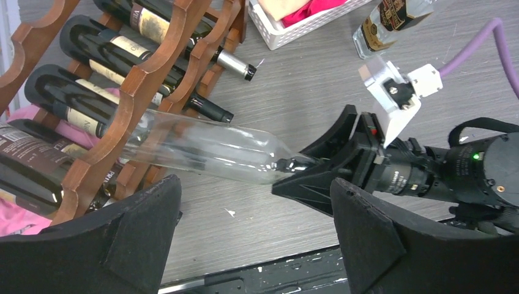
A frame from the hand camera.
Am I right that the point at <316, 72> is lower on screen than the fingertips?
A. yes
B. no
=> B.
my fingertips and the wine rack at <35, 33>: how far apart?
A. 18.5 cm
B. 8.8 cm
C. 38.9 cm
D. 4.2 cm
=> C.
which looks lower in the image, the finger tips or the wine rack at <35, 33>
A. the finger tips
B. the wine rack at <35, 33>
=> A.
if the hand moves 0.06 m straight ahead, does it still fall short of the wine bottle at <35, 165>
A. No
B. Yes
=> B.
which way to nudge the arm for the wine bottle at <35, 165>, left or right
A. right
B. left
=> B.
